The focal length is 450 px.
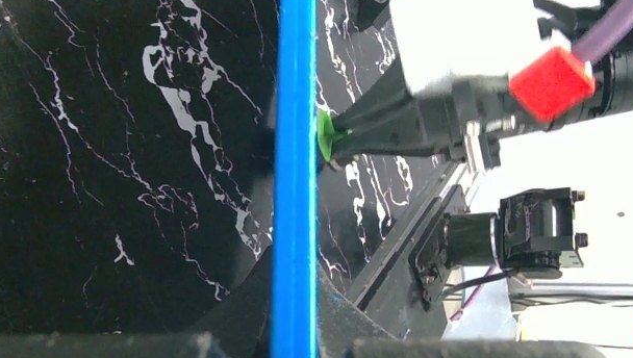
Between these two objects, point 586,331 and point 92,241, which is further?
point 586,331

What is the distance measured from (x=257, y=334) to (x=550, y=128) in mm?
219

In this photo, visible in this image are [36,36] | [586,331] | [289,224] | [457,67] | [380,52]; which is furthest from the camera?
[586,331]

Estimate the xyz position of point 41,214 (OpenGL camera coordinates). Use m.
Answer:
(-0.111, -0.014, -0.175)

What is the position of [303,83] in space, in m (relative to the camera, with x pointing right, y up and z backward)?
(-0.002, 0.014, -0.067)

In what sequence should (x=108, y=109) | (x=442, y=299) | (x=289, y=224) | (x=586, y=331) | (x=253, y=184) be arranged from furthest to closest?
1. (x=586, y=331)
2. (x=442, y=299)
3. (x=253, y=184)
4. (x=108, y=109)
5. (x=289, y=224)

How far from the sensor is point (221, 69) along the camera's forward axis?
0.27 m

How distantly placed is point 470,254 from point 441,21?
401 mm

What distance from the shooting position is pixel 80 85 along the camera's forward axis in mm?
197

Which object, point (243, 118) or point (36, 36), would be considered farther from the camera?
point (243, 118)

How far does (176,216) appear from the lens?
0.23m

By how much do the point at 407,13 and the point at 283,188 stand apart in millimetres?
131

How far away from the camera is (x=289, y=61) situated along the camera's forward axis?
0.223ft

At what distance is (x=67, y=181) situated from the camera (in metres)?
0.19

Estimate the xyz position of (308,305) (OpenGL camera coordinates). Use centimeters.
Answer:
(-0.1, -1.7, -6.0)

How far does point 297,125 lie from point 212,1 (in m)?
0.24

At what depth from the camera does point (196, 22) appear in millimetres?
261

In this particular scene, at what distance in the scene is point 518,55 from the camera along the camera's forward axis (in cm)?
16.0

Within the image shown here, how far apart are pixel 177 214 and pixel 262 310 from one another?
15.5 cm

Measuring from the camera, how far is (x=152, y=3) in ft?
0.78

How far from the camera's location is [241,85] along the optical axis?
0.29 metres

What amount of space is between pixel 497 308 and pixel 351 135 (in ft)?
1.89

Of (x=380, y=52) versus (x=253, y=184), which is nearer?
(x=253, y=184)
